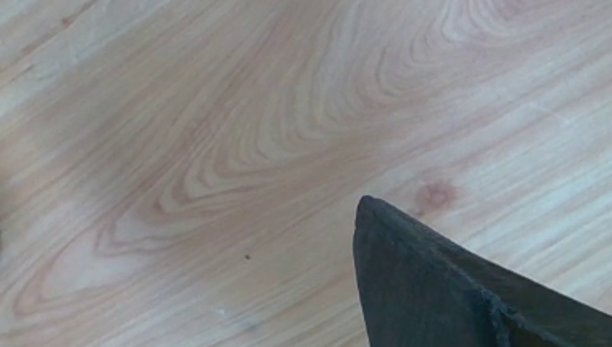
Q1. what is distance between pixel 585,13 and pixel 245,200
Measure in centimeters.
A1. Close to 14.6cm.

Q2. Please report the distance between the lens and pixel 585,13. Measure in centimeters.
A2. Depth: 27.9cm.

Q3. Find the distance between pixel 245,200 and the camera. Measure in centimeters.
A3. It's 27.7cm away.

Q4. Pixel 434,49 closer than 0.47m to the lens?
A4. yes

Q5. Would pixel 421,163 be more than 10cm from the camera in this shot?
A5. yes

